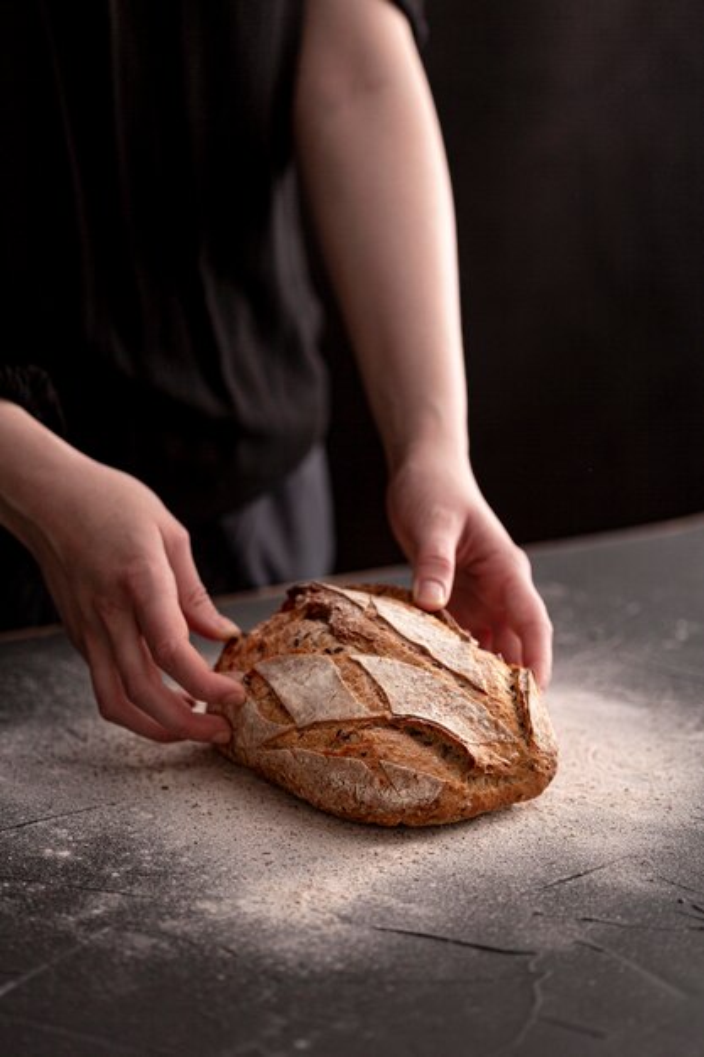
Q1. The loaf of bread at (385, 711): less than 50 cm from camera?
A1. No

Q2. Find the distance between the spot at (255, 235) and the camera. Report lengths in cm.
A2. Around 162.6 cm

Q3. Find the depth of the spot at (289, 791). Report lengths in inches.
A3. Around 49.5 in

